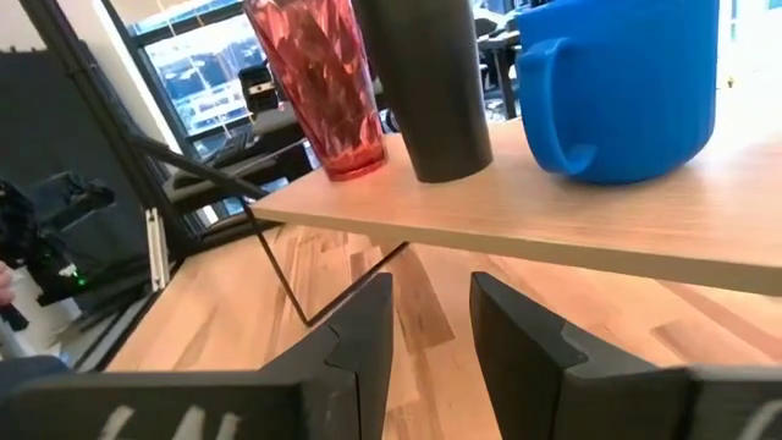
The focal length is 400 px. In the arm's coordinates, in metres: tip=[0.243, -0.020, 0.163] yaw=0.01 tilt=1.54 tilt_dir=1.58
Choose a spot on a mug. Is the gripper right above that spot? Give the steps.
Mug: pixel (623, 92)
Going straight down, the gripper lands: below the picture
Offset right in the picture ≈ 0.094 m
Offset up in the picture ≈ 0.081 m
Picture right, in the arm's axes = (cos(yaw), sin(yaw)) = (cos(0.01), sin(0.01)) = (1.000, 0.010)
Picture up, in the arm's axes = (-sin(yaw), cos(yaw)) = (-0.010, 1.000)
Move = offset right · picture right + offset up · picture up = 0.094 · (1.000, 0.010) + 0.081 · (-0.010, 1.000) = (0.093, 0.082) m
New position = tip + move = (0.243, -0.020) + (0.093, 0.082) = (0.336, 0.062) m
Distance to move = √(0.093² + 0.082²) = 0.124 m
Lined up (within 0.02 m)? 0.124 ≥ 0.02, so no
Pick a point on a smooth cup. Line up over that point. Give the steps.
Smooth cup: pixel (428, 86)
Going straight down, the gripper lands: below the picture
Offset right in the picture ≈ 0.020 m
Offset up in the picture ≈ 0.173 m
Picture right, in the arm's axes = (cos(yaw), sin(yaw)) = (cos(0.01), sin(0.01)) = (1.000, 0.010)
Picture up, in the arm's axes = (-sin(yaw), cos(yaw)) = (-0.010, 1.000)
Move = offset right · picture right + offset up · picture up = 0.020 · (1.000, 0.010) + 0.173 · (-0.010, 1.000) = (0.018, 0.173) m
New position = tip + move = (0.243, -0.020) + (0.018, 0.173) = (0.261, 0.153) m
Distance to move = √(0.018² + 0.173²) = 0.174 m
Lined up already (within 0.02 m)? 0.174 ≥ 0.02, so no
